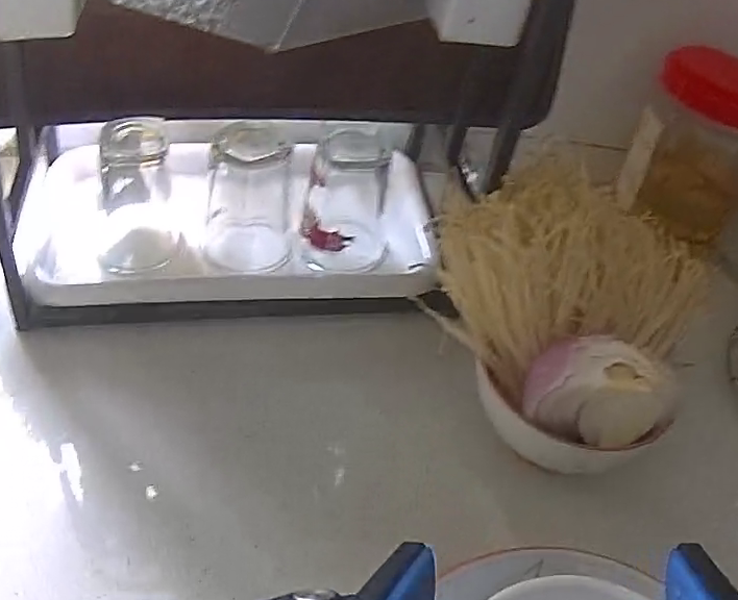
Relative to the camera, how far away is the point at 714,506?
43.8cm

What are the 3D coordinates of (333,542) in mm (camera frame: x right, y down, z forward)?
(-21, 123, 390)

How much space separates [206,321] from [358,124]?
15.7 centimetres

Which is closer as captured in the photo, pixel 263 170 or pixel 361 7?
pixel 361 7

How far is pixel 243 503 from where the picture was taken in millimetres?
400

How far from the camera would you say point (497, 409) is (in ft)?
1.305

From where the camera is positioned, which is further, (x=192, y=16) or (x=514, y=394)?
(x=514, y=394)

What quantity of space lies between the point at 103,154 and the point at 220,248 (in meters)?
0.106

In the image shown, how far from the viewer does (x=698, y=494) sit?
0.444m

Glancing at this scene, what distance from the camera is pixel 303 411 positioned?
44.9 cm

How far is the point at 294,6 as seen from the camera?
0.365 meters

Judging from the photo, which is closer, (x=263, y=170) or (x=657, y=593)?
(x=657, y=593)

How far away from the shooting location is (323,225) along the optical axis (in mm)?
513

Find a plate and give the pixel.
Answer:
(544, 566)

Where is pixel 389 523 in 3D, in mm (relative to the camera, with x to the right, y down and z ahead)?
(9, 117, 405)

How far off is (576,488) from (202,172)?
309 millimetres

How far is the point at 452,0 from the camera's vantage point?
37.5cm
